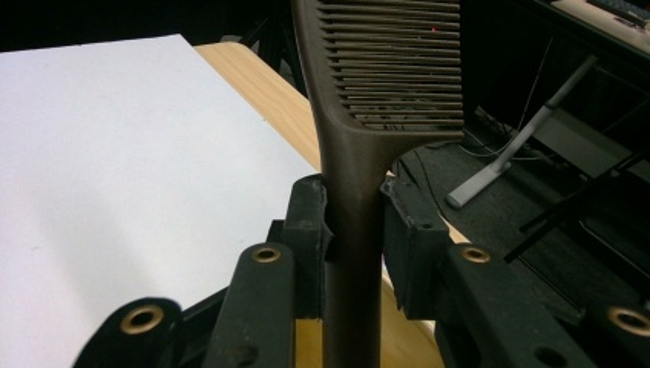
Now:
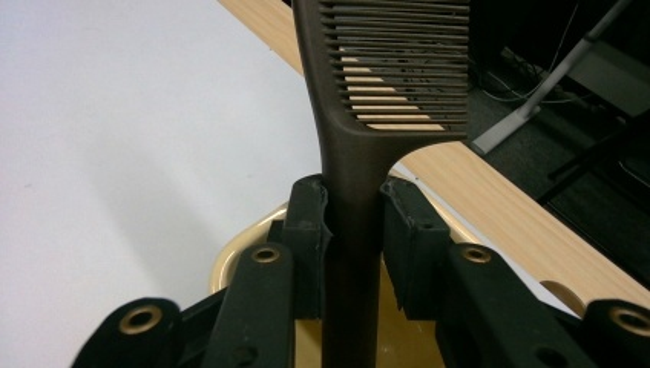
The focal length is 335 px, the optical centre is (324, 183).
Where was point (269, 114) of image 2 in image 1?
[261, 181]
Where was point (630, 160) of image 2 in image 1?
[589, 219]
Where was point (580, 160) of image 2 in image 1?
[547, 215]
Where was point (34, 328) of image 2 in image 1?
out of view
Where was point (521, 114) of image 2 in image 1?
[494, 169]
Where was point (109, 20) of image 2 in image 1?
[119, 89]
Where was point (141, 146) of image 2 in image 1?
[143, 210]
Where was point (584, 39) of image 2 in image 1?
[545, 106]
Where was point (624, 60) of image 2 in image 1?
[580, 127]
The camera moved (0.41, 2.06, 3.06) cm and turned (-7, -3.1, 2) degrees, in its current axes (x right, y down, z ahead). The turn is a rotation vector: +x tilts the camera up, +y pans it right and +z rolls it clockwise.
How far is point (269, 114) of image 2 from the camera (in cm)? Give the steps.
In image 1: (261, 181)
Lens distortion: small
Corrected for the turn = (261, 181) rotated by (7, 3.1, -2) degrees = (278, 142)
Disparity in y = 142 - 114 = 28 px
Pixels from centre = 142 - 183 = -41 px
Depth = (focal length * move down - pixels from centre * move ahead) / disparity = (335 * 2.06 - (-41) * 3.06) / 28 = (690.1 - (-125.46)) / 28 = 815.56 / 28 = 29.1 cm
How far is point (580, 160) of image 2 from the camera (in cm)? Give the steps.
In image 1: (547, 215)
Lens distortion: small
Corrected for the turn = (547, 215) rotated by (7, 3.1, -2) degrees = (574, 166)
Disparity in x = 574 - 580 = -6 px, too small to triangulate
Depth by eye ≈ 103.1 cm
